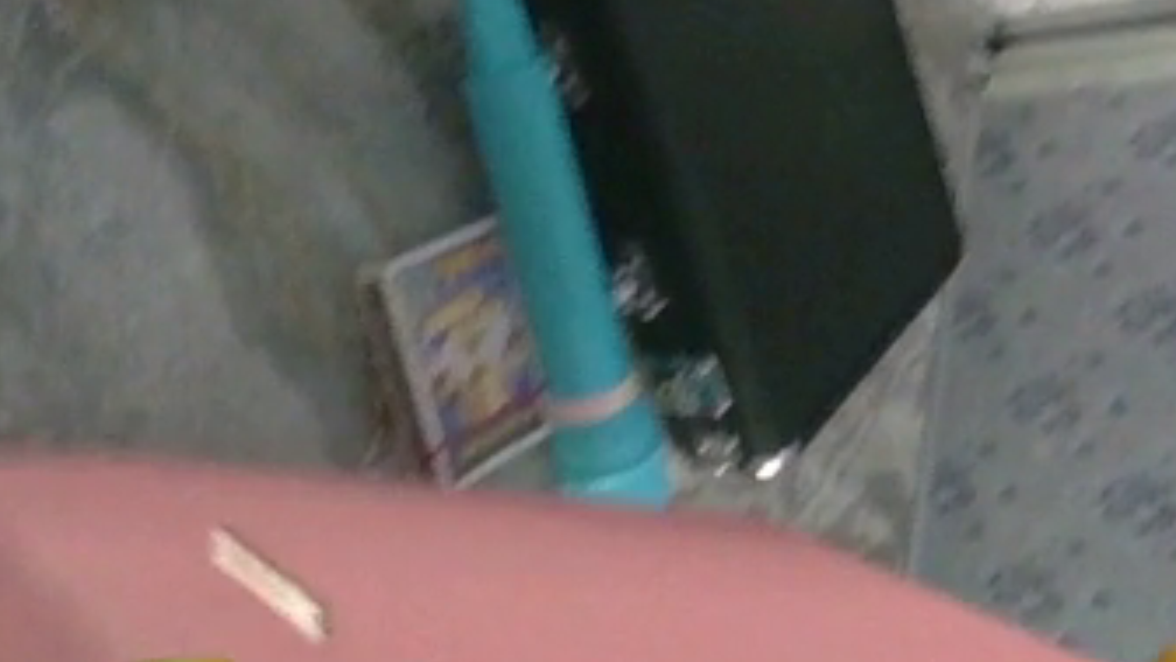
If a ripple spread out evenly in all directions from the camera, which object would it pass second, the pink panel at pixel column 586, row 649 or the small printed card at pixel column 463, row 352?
The small printed card.

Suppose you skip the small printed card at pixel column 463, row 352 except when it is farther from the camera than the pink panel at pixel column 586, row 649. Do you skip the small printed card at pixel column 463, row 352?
No.

